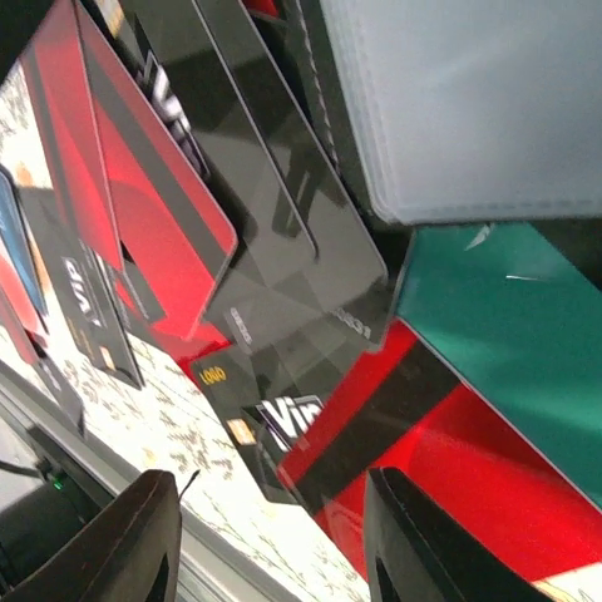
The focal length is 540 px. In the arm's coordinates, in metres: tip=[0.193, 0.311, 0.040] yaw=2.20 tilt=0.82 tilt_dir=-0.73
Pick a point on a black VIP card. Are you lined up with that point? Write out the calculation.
Black VIP card: at (72, 262)
Spot straight below the gripper: (390, 406)
Offset right in the image ≈ -0.157 m
Offset up in the image ≈ -0.027 m (measured in the arm's xy plane; from this camera angle, the point appears above the landing spot)
Image right, in the arm's axes = (cos(yaw), sin(yaw)) = (cos(2.20), sin(2.20)) = (-0.589, 0.808)
Image up, in the arm's axes = (-sin(yaw), cos(yaw)) = (-0.808, -0.589)
Move = offset right × image right + offset up × image up = -0.157 × (-0.589, 0.808) + (-0.027) × (-0.808, -0.589) = (0.114, -0.111) m
Goal = tip + move = (0.193, 0.311) + (0.114, -0.111) = (0.307, 0.200) m
Length of the move = √(0.114² + (-0.111)²) = 0.159 m
Lined up (within 0.02 m)? 0.159 ≥ 0.02, so no
